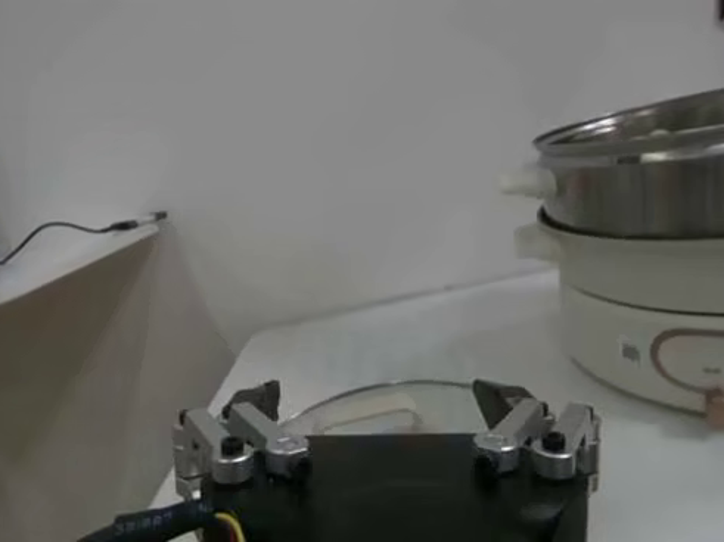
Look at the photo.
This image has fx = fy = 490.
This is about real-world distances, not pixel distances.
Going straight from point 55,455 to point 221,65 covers 767mm.
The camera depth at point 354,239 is 749mm.
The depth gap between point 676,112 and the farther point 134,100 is 193mm.
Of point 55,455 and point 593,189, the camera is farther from point 55,455.
